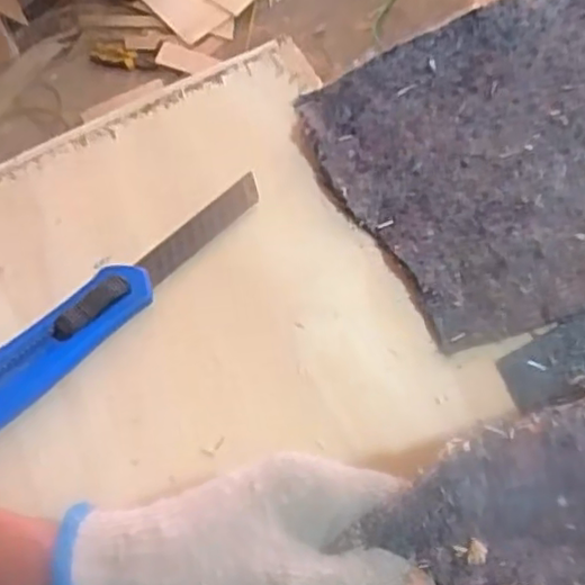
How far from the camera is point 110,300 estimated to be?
0.355 meters

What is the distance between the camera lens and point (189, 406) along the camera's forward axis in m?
0.345

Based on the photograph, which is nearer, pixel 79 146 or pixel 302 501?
pixel 302 501

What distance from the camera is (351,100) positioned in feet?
1.306

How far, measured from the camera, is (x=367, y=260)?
36.5cm

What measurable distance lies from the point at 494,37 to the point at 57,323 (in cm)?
28.3

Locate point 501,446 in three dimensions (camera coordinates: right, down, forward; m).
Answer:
(0.079, 0.058, 0.249)

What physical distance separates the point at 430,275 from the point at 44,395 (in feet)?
0.658

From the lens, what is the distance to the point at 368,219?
367mm

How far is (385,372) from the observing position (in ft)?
1.124

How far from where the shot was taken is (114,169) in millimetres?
408

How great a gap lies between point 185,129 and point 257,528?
25.5 cm

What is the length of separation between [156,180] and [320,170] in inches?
3.56

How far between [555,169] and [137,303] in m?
0.231

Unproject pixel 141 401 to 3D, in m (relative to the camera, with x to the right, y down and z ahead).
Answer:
(-0.074, 0.055, 0.348)

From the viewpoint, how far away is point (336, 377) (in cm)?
34.5

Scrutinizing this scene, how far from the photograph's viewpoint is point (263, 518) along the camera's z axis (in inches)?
9.26

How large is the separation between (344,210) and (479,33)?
13.3 cm

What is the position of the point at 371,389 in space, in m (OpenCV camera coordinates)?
(0.040, 0.049, 0.340)

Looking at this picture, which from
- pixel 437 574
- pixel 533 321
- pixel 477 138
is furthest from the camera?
pixel 477 138

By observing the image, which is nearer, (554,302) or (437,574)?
(437,574)

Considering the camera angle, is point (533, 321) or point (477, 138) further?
point (477, 138)

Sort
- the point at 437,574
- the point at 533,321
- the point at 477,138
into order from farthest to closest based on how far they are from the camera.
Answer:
1. the point at 477,138
2. the point at 533,321
3. the point at 437,574
